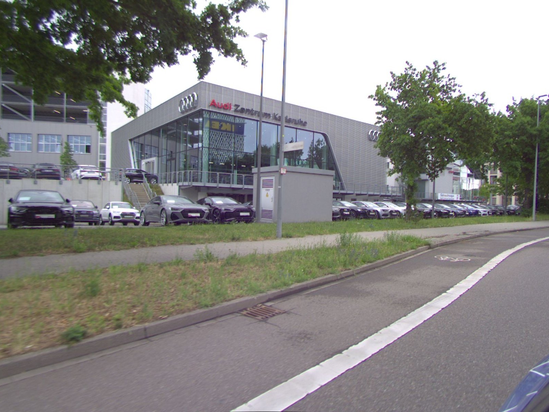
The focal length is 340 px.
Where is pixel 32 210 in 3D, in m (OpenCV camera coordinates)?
(-7.73, 0.15, 10.69)

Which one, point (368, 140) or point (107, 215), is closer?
point (107, 215)

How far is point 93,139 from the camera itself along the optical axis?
191 ft

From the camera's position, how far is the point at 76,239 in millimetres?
8315

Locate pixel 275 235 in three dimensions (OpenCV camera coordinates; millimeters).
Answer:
(36, 957, 11689)

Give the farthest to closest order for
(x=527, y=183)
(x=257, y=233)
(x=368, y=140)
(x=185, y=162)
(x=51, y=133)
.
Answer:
(x=51, y=133)
(x=185, y=162)
(x=368, y=140)
(x=527, y=183)
(x=257, y=233)

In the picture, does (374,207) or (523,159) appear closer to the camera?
(374,207)

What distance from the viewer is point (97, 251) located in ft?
26.4

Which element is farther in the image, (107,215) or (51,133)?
(51,133)

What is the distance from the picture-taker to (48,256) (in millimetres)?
7193

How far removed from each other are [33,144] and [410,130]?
63096 mm

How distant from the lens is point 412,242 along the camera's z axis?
1084 cm

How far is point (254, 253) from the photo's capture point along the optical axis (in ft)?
27.9

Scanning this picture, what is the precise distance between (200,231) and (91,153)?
55.8 m

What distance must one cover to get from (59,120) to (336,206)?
69.8m

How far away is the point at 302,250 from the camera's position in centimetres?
867

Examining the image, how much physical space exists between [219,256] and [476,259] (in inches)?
265

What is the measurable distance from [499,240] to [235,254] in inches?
461

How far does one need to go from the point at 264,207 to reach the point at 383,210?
941 cm

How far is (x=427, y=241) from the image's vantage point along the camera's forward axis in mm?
11595

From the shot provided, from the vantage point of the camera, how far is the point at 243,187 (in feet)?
113

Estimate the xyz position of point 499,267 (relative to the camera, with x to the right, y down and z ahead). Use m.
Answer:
(5.30, 1.38, 8.16)

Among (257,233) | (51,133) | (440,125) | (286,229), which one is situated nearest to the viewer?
(257,233)
